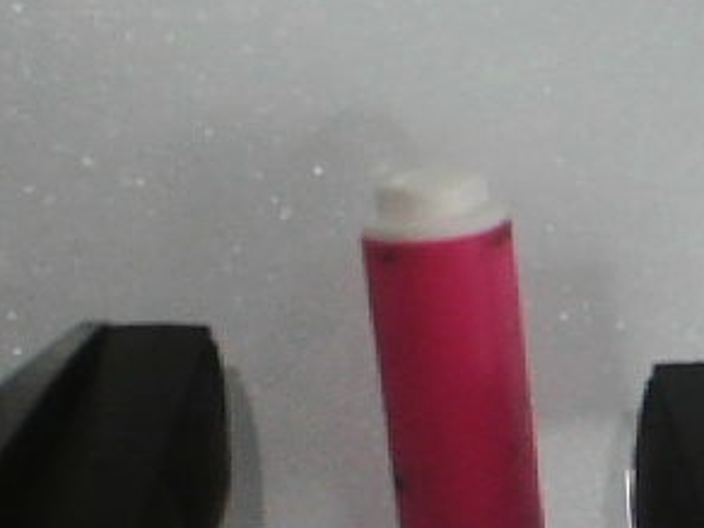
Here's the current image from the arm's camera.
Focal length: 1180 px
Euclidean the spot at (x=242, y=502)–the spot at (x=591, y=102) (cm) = 5.7
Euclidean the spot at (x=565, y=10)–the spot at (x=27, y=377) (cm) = 6.5
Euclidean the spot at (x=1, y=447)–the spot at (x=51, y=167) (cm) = 3.9
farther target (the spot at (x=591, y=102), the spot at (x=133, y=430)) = spot at (x=591, y=102)
